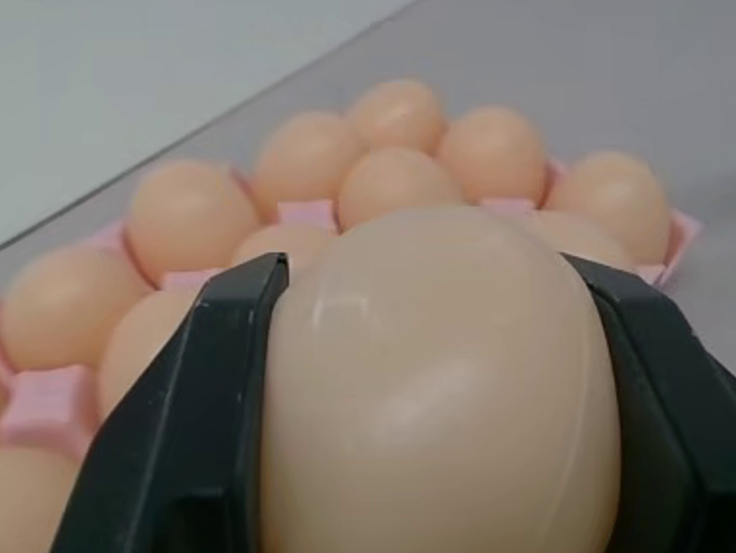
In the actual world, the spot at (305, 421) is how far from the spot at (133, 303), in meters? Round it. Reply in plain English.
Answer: From the spot at (305, 421) to the spot at (133, 303) it is 0.13 m.
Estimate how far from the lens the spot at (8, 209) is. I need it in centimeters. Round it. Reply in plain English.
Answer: The spot at (8, 209) sits 29 cm from the camera.
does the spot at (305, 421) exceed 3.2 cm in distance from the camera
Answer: yes
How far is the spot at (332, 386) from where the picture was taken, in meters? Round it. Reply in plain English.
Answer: From where the picture was taken, the spot at (332, 386) is about 0.07 m away.
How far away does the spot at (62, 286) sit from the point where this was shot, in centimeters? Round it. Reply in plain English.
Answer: The spot at (62, 286) has a depth from the camera of 19 cm.
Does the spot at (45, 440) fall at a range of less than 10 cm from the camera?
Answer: no
